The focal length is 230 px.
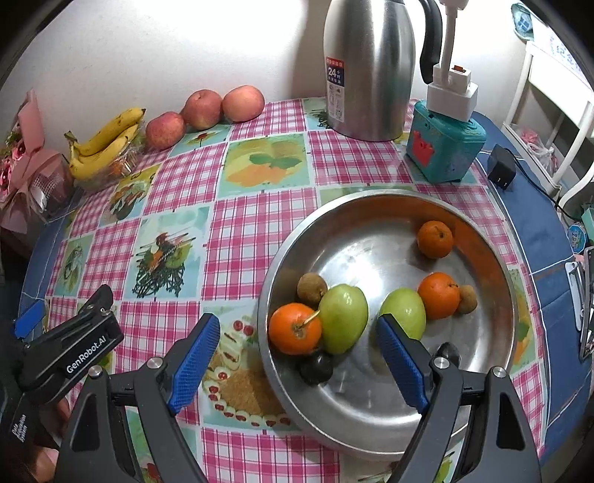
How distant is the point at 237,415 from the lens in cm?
15.8

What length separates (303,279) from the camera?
18.6 centimetres

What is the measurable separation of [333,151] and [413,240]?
0.158 metres

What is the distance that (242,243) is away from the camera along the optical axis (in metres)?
0.233

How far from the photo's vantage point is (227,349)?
0.187m

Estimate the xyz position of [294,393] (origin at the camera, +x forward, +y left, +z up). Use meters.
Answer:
(0.143, 0.001, -0.099)

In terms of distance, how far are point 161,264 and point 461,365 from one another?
334 mm

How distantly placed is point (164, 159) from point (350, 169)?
318 millimetres

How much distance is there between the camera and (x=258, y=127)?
0.328 metres

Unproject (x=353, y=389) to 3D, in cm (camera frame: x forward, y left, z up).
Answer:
(16.0, -4.8, -11.0)

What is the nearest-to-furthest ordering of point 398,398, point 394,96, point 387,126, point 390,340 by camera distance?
point 390,340 → point 398,398 → point 394,96 → point 387,126

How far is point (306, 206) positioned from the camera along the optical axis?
24.5 cm

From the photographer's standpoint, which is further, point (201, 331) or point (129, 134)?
point (129, 134)

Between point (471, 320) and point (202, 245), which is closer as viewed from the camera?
point (471, 320)

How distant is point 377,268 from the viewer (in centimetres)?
20.5

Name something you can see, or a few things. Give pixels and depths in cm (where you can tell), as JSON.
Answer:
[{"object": "black charger", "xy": [501, 169]}, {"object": "steel thermos jug", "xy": [371, 67], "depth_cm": 19.3}, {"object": "teal box", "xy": [444, 149], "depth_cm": 19.2}, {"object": "steel bowl", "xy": [494, 260]}]

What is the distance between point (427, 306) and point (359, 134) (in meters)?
0.250

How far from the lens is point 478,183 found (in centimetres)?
23.9
